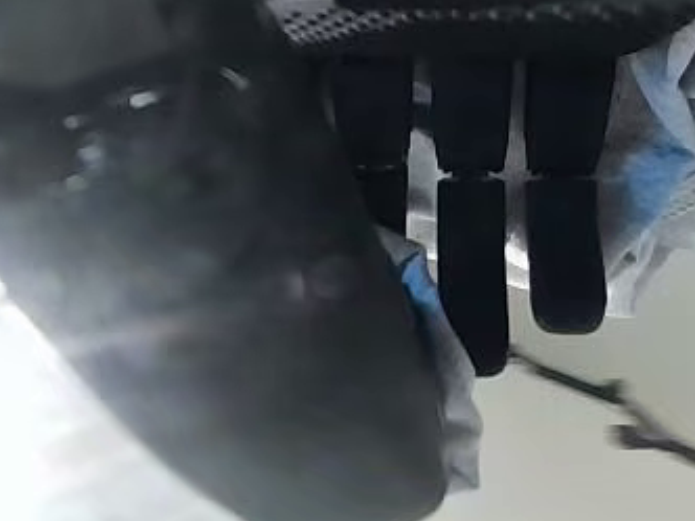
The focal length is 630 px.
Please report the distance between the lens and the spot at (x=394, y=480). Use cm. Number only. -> 7.2
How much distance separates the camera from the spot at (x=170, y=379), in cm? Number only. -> 6.7
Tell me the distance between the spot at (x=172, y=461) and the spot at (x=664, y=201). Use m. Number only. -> 0.085
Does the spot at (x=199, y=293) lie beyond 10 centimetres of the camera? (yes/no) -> No.
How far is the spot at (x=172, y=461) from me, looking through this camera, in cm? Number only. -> 7.3
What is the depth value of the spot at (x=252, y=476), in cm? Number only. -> 7.2
